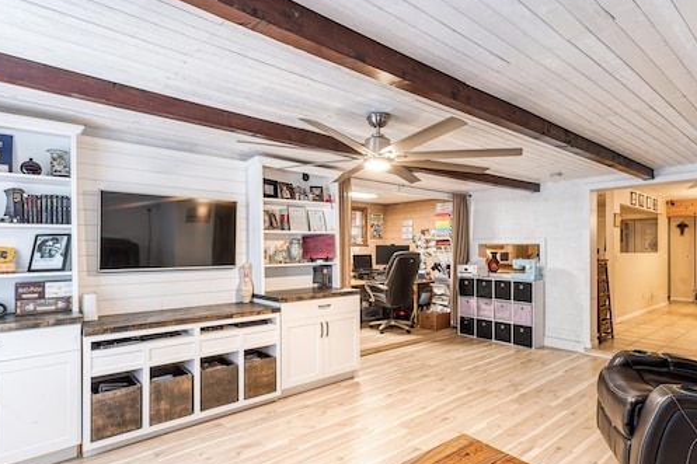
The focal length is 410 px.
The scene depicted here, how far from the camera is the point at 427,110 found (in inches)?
111

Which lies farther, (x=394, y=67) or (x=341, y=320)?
(x=341, y=320)

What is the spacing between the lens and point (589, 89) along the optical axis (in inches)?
98.6

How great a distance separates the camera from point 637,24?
5.94ft

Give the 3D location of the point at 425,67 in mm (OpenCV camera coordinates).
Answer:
(406, -849, 2186)

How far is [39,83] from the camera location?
2281 millimetres

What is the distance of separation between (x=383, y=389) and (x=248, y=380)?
1.27 m

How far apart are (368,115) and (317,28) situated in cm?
125

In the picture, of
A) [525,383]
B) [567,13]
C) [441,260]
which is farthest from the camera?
[441,260]

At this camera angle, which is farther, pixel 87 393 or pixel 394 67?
pixel 87 393

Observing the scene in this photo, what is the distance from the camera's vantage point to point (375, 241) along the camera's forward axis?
8323mm

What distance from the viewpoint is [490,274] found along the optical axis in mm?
5932

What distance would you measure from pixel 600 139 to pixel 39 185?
4.44 meters

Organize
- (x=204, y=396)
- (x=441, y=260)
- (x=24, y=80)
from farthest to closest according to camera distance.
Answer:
(x=441, y=260)
(x=204, y=396)
(x=24, y=80)

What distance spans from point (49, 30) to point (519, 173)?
466cm

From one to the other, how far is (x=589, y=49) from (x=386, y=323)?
4942 millimetres

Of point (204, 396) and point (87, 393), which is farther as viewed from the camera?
point (204, 396)

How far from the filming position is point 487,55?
6.84ft

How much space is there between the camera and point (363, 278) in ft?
23.9

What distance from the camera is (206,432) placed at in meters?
3.02

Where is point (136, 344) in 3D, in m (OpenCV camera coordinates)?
(-1.49, 0.80, 2.92)

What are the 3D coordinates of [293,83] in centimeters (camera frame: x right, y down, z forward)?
(-31, -86, 247)

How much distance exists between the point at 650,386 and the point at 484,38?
2267 mm
